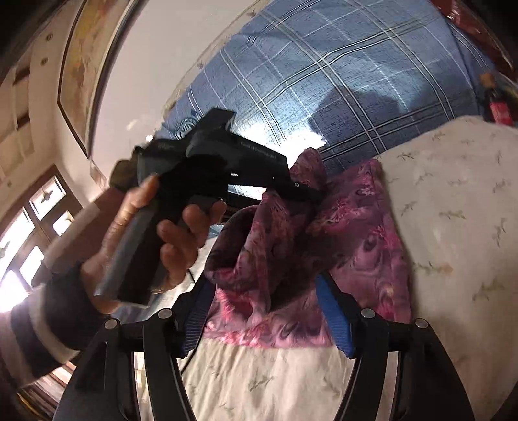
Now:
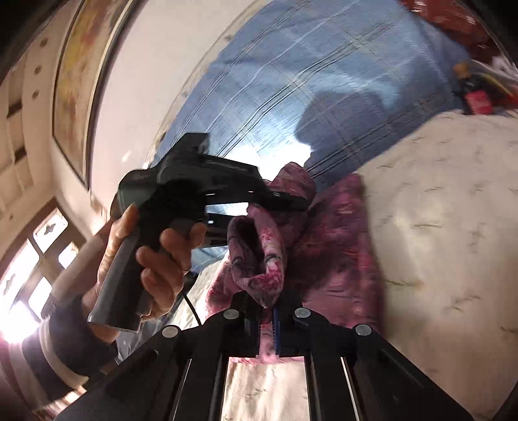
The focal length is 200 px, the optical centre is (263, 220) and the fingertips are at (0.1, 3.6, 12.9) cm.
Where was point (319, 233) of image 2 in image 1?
[340, 211]
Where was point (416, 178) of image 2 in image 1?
[439, 171]
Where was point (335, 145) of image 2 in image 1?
[356, 128]
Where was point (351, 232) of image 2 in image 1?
[375, 212]
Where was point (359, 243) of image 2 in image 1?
[384, 224]
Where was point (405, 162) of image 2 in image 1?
[427, 155]
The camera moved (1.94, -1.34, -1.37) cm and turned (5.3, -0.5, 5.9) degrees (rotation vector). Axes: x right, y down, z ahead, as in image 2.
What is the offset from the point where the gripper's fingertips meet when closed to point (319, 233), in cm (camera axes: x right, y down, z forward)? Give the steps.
Match in image 1: (340, 211)
Lens distortion: too large to triangulate
Depth ≈ 20.1 cm
Right of the camera ≈ 5.8 cm
Down from the camera ≈ 1.4 cm
From the fingertips = (right, down, depth) - fingertips = (5.8, 1.4, 20.1) - (0.1, 3.6, 12.9) = (5.7, -2.2, 7.2) cm
Would closing now pinch that exact spot? no
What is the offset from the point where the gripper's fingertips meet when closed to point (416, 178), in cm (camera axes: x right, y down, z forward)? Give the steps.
Match in image 1: (439, 171)
Lens distortion: too large to triangulate
Depth ≈ 15.7 cm
Right of the camera ≈ 15.8 cm
Down from the camera ≈ -4.3 cm
From the fingertips = (right, down, depth) - fingertips = (15.8, -4.3, 15.7) - (0.1, 3.6, 12.9) = (15.7, -7.9, 2.8) cm
Would closing now pinch that exact spot? no
